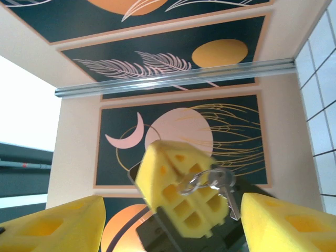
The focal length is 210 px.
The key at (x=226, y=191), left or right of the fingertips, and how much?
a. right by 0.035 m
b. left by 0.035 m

a

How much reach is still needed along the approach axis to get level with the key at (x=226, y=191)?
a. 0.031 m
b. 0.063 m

a

